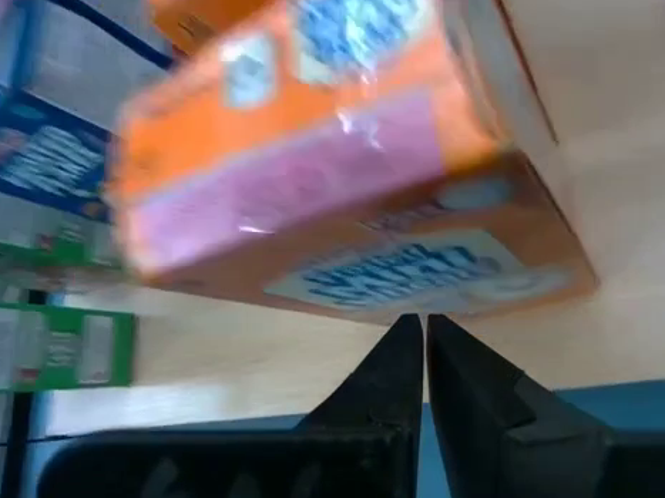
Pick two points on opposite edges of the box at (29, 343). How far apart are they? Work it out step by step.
Actual size ≈ 4.0 cm
Edge pixels: (29, 305), (29, 390)
Size in pixels = 390 - 305 = 85 px
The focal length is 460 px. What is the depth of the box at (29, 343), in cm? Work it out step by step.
Depth = focal length * actual size / size in pixels = 460 * 4.0 / 85 = 21.6 cm
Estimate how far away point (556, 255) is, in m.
0.100
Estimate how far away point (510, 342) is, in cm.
16.5
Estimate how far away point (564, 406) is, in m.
0.064
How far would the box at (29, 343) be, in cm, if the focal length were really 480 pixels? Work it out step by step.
Depth = focal length * actual size / size in pixels = 480 * 4.0 / 85 = 22.6 cm
